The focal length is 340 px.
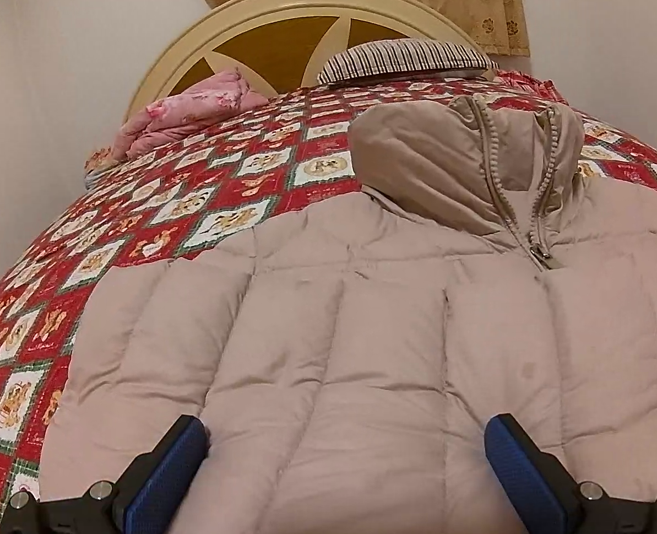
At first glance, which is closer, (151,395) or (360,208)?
(151,395)

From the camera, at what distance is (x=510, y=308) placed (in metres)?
0.129

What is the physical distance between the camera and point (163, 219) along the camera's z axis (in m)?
0.382

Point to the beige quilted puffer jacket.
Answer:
[395,360]

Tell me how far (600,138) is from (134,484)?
623 millimetres

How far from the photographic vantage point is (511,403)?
0.095 metres

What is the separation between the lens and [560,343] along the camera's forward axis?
107 mm

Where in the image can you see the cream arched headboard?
(284, 22)

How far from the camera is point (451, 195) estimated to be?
198 mm

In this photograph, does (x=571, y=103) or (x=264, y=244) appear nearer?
(x=264, y=244)

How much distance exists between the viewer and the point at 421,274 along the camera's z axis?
162 mm

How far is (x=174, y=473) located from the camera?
75 millimetres

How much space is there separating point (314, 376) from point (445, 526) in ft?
0.222

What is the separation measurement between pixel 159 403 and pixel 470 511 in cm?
11.4

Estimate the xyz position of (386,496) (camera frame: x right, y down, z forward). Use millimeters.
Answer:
(15, 60, 74)

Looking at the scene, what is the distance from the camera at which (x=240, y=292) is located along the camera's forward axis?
0.166 meters

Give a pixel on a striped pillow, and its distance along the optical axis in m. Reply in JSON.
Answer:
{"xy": [395, 58], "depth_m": 0.968}

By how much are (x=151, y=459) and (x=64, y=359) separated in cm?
21.4

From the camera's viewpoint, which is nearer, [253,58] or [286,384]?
[286,384]

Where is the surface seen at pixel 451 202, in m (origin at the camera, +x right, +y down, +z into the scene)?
(0.074, -0.041, 0.199)
